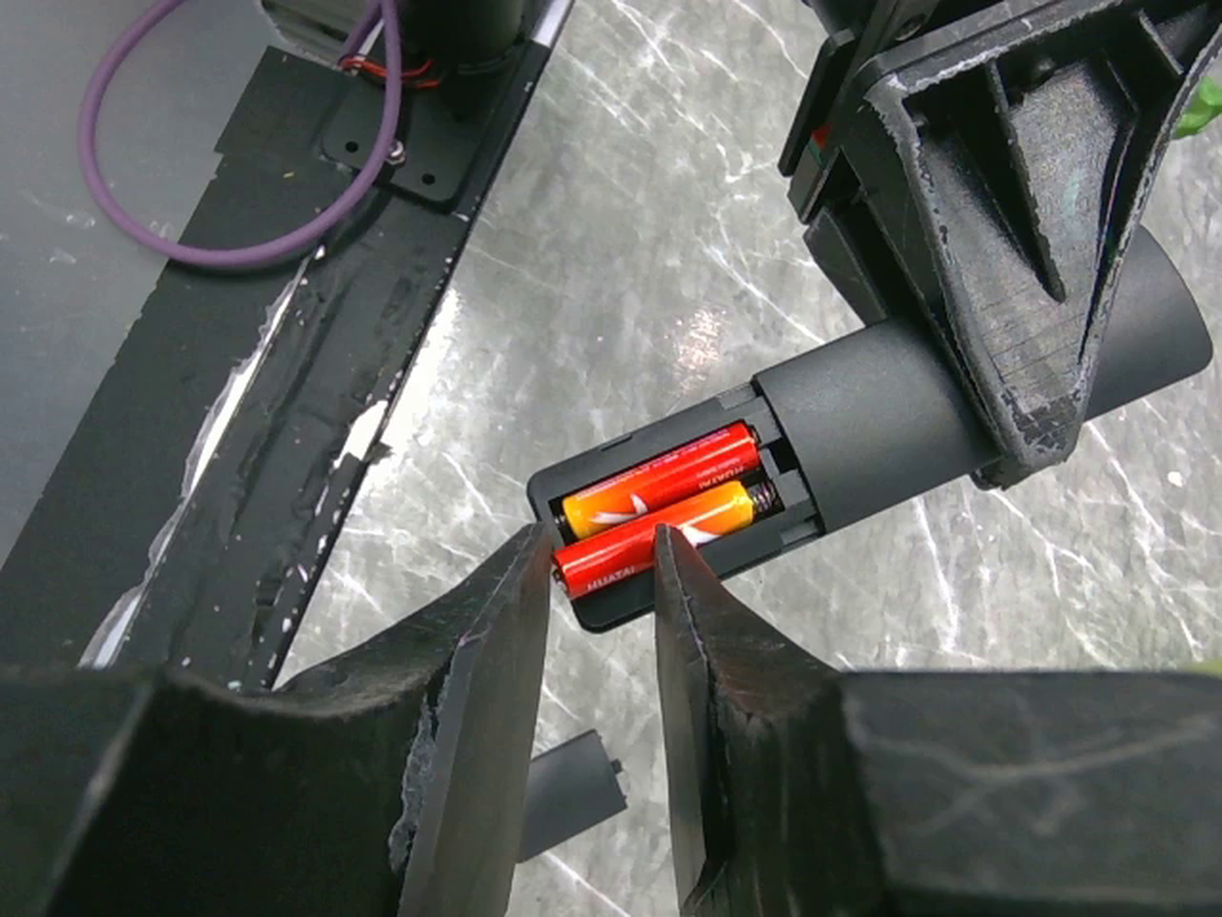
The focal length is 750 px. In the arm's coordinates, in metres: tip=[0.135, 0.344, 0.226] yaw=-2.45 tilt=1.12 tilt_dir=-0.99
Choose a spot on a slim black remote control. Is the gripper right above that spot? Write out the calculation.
Slim black remote control: pixel (955, 402)
Where the gripper would land: (594, 549)
Gap right in the picture ≈ 0.074 m
Gap up in the picture ≈ 0.031 m
Picture right, in the arm's axes = (cos(yaw), sin(yaw)) = (cos(-2.45), sin(-2.45)) = (-0.770, -0.638)
Picture up, in the arm's axes = (-sin(yaw), cos(yaw)) = (0.638, -0.770)
Move = gap right × picture right + gap up × picture up = 0.074 × (-0.770, -0.638) + 0.031 × (0.638, -0.770) = (-0.037, -0.071) m
Goal = tip + move = (0.135, 0.344) + (-0.037, -0.071) = (0.098, 0.273) m
Distance to move = √((-0.037)² + (-0.071)²) = 0.080 m
Lined up (within 0.02 m)? 0.080 ≥ 0.02, so no
